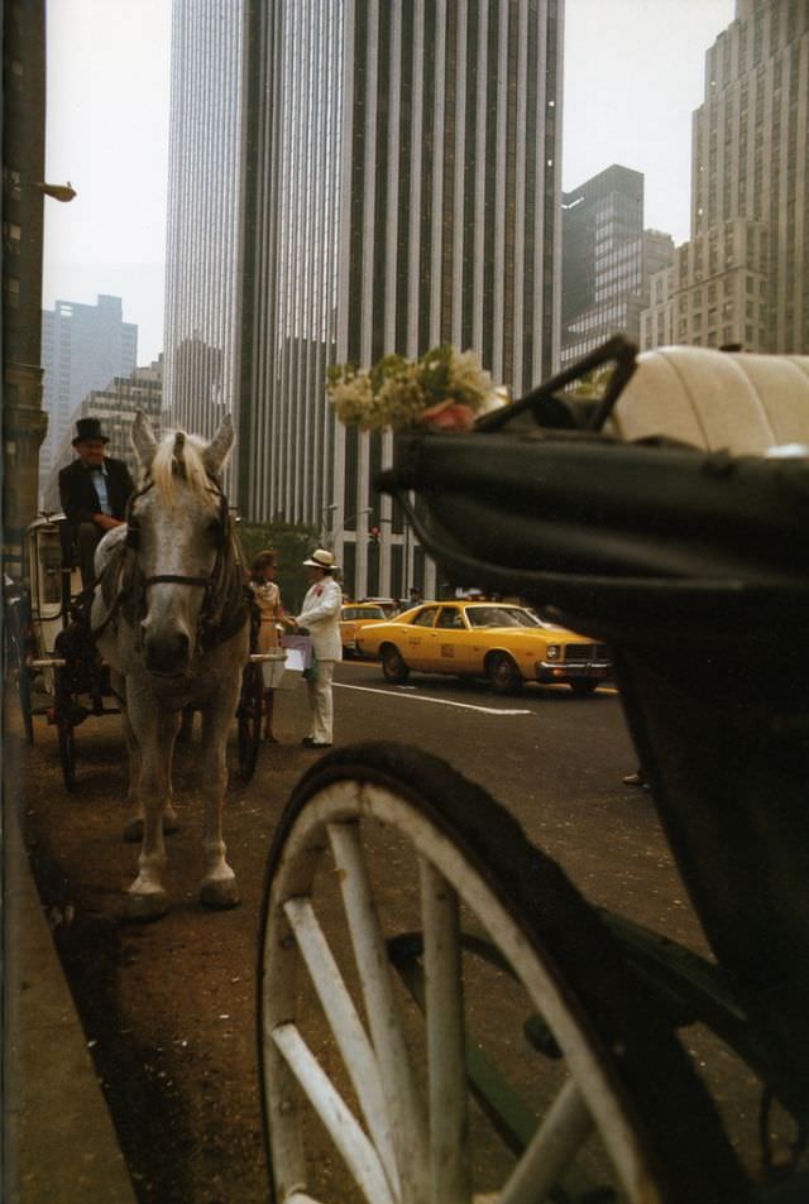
Can you tell me which is farther away, the flower bouquet @ [413, 392] or the spot at [727, 528]?
the flower bouquet @ [413, 392]
which one is more distant the spot at [795, 964] or the spot at [526, 216]
the spot at [526, 216]
Distance, the spot at [526, 216] to the flower bouquet @ [413, 392]?
0.95 metres
How far into the scene is the spot at [306, 163], counting from the camera?
3.89 metres
Measure how far the spot at [795, 964] and the spot at [306, 163] are from each other.
2.74 metres
